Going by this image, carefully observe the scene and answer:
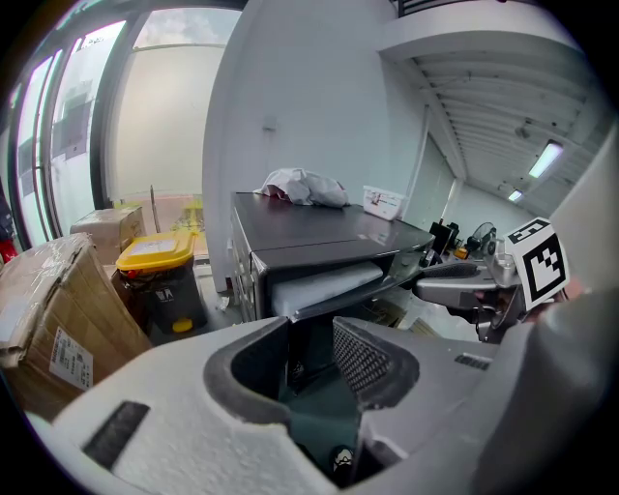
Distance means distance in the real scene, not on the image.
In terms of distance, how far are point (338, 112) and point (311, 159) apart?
0.455m

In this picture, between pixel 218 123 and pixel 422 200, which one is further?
pixel 422 200

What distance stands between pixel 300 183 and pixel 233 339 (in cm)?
40.1

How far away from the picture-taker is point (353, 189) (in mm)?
1281

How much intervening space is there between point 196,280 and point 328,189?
2.661 ft

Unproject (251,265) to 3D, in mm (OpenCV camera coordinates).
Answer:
(-60, 21, 148)

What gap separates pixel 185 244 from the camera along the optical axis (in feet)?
1.918

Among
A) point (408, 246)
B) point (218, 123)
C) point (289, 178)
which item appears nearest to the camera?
point (408, 246)

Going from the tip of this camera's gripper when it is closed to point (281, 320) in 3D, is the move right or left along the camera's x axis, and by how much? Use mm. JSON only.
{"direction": "left", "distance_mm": 28}

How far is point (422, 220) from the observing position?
8.725 ft

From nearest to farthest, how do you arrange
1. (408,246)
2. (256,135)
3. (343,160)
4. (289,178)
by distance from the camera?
(408,246) → (289,178) → (256,135) → (343,160)

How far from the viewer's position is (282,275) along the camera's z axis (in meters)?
0.137

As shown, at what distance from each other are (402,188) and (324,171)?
133.3 centimetres

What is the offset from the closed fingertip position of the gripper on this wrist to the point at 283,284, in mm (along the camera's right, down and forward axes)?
(-33, -14, 32)

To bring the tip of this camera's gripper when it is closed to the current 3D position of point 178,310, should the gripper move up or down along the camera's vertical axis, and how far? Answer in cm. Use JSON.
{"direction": "down", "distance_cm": 31.1}

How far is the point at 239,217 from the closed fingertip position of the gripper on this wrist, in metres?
0.188

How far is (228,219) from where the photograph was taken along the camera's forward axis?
0.875 m

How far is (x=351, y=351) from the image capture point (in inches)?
3.25

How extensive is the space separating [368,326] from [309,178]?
41.6 centimetres

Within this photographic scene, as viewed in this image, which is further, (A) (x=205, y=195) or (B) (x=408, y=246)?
(A) (x=205, y=195)

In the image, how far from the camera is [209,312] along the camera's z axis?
2.784ft

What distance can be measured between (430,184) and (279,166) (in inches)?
121.37

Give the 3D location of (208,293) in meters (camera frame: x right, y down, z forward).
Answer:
(-0.791, 0.381, 0.987)

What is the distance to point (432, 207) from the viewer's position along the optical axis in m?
2.771

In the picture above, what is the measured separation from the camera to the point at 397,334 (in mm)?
74

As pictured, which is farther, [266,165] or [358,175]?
[358,175]

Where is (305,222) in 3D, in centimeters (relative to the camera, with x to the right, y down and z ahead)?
(-0.6, -4.2, 26.9)
